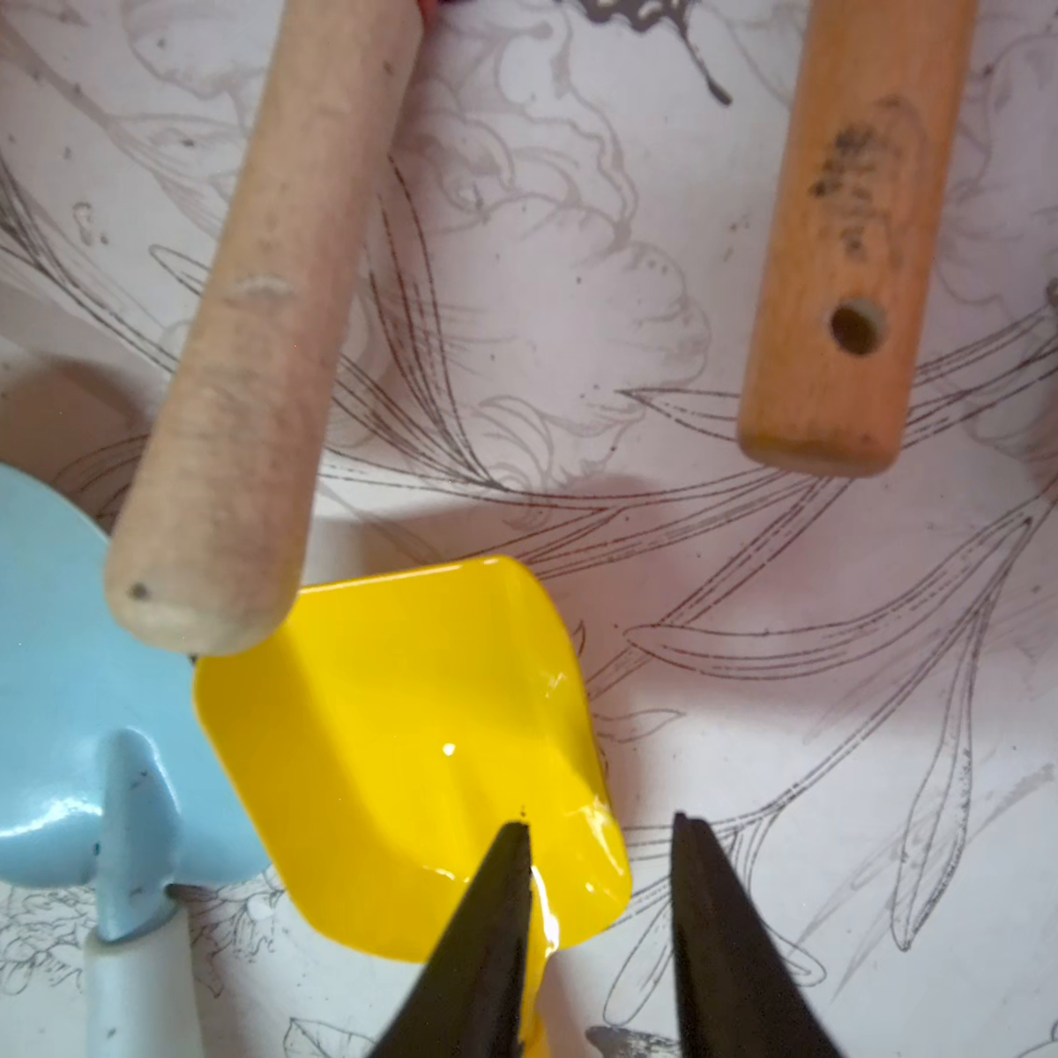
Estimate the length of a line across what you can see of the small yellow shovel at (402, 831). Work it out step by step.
Actual size ~ 6.6 cm
Edge pixels: (287, 891), (592, 735)
Apparent size = sqrt((592 - 287)**2 + (891 - 735)**2) = 343 px
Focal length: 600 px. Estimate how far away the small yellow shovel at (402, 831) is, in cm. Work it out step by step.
Depth = focal length * actual size / apparent size = 600 * 6.6 / 343 = 11.5 cm
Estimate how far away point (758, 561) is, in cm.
11.6
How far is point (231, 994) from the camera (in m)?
0.144
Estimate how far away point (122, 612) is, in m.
0.072
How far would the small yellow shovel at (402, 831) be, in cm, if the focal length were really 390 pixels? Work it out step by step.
Depth = focal length * actual size / apparent size = 390 * 6.6 / 343 = 7.5 cm
